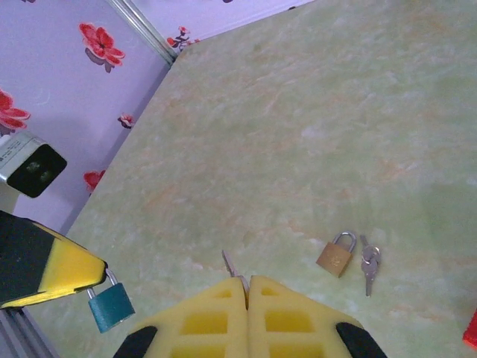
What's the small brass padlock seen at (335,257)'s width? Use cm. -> Maybe 2.5cm.
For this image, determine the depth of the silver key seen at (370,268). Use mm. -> Roughly 252mm.
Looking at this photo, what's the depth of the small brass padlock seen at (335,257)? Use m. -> The small brass padlock seen at (335,257) sits about 0.265m away.
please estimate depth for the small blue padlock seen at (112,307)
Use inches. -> Depth: 7.9in.
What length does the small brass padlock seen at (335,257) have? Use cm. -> close to 4.3cm
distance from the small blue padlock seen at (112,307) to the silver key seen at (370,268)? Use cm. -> They're about 20.9cm apart.
